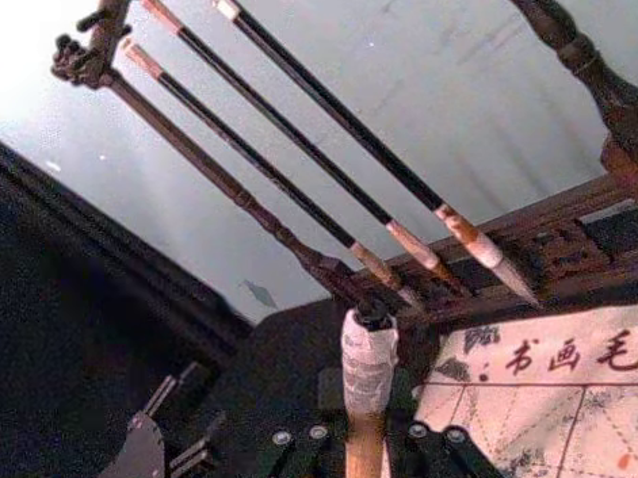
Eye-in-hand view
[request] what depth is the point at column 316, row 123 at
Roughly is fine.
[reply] About 19 in.
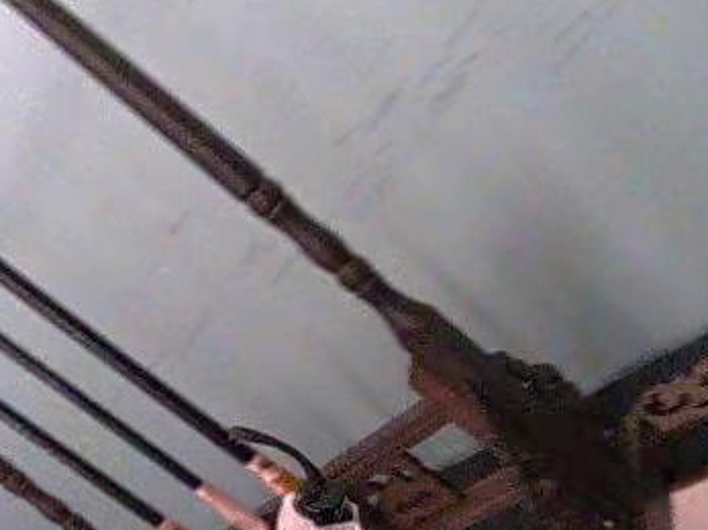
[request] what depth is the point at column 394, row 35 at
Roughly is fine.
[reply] About 14 in.
